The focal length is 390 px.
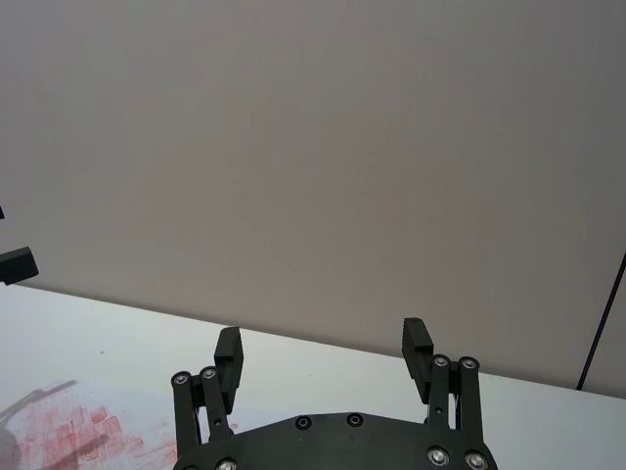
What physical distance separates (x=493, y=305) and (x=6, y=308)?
54.6 cm

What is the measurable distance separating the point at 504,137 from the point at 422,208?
93mm

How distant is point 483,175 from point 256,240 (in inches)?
9.37

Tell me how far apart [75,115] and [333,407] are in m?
0.406

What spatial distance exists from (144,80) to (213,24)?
97 mm

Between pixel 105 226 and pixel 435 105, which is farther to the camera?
pixel 105 226

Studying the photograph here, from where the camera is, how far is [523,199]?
0.347 metres

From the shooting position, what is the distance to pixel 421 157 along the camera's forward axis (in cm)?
35.4

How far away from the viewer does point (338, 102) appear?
35.1cm

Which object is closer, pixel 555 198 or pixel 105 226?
pixel 555 198

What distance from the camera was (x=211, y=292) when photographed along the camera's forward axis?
0.463m

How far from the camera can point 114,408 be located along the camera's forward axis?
332 mm

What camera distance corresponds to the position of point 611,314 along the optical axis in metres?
0.363

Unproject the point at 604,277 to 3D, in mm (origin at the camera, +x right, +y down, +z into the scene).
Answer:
(269, 40, 353)

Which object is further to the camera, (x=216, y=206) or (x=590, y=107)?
(x=216, y=206)

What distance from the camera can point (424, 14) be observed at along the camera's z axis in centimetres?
30.1

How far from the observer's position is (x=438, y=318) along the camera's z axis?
1.343 ft

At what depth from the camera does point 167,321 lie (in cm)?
44.0

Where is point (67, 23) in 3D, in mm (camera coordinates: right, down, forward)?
(-243, -207, 374)

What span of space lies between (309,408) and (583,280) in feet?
0.929

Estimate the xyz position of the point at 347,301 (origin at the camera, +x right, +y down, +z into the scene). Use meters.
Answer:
(0.036, 0.073, 0.426)
